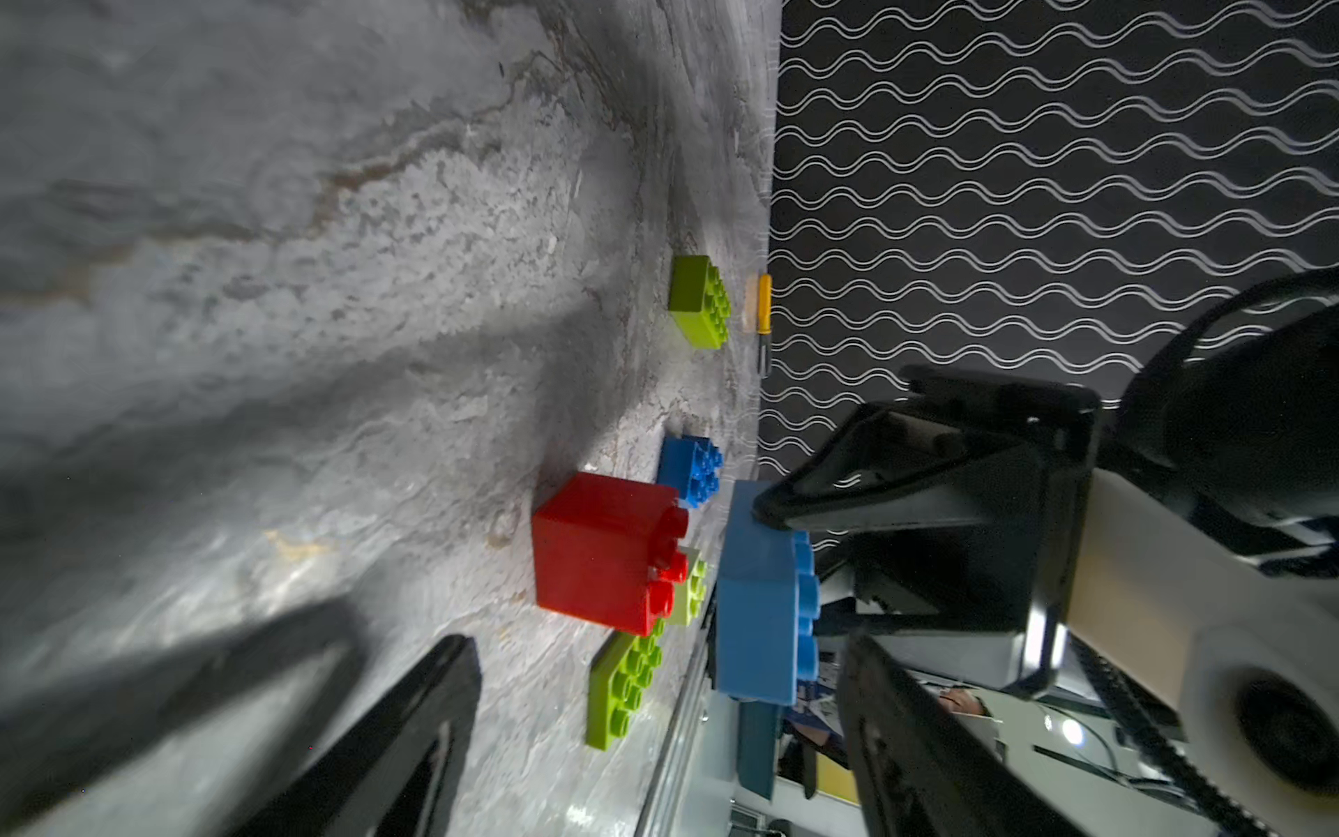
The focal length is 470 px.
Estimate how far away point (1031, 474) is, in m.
0.15
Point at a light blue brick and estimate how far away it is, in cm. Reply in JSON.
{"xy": [757, 603], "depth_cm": 12.8}
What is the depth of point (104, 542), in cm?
5.5
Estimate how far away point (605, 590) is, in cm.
14.3
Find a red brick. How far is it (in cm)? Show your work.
Position in the image: (600, 551)
Opposite edges: (531, 527), (668, 565)
Apparent size = sqrt((668 - 531)^2 + (565 - 527)^2) = 142 px
Actual size: about 4.3 cm
Depth = focal length * actual size / apparent size = 470 * 4.3 / 142 = 14.2 cm
